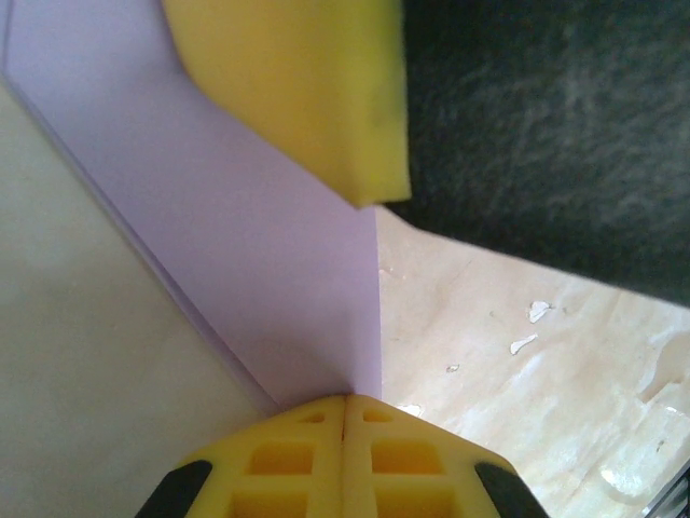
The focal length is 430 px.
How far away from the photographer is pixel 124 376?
70 millimetres

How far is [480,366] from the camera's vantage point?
11.2 centimetres

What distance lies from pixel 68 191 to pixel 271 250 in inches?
1.26

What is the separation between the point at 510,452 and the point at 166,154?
0.418 ft

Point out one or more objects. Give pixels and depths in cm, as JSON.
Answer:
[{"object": "lavender sheet", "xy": [248, 259], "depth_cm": 7.5}]

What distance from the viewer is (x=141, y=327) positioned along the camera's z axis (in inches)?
2.71

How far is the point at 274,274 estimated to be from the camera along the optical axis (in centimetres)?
7.8

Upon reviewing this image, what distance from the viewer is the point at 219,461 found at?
64mm

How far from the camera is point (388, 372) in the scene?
3.82 inches

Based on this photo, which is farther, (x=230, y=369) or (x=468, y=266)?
(x=468, y=266)

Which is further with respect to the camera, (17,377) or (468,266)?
(468,266)

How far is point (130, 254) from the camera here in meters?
0.07

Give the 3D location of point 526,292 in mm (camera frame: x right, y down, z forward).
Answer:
(51, 8, 113)

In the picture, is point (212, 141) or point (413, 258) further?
point (413, 258)

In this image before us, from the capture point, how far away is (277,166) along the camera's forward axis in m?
0.07

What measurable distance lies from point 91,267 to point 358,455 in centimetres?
5.0

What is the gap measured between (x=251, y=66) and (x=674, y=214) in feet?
0.13

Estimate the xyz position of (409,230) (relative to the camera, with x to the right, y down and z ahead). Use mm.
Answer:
(15, -7, 89)
